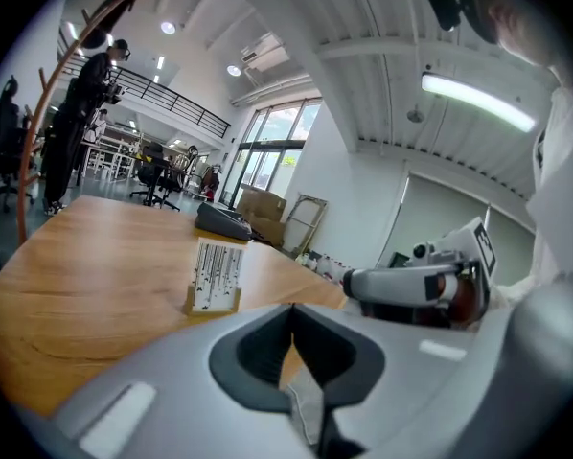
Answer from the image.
Based on this photo, what's the distance between the spot at 275,284 and the grey bag at 222,218, in m? 0.46 metres
Based on this photo, what's the distance between the spot at 223,301 and the card stand at 215,277, in m? 0.06 metres
Based on this photo, what's the distance between the spot at 323,137 and the spot at 161,178, in m? 3.33 metres
Based on this photo, what's the distance between the spot at 265,220 and the spot at 174,139, in m? 5.26 metres
From the camera, how far is the card stand at 215,277, in m? 0.25 metres
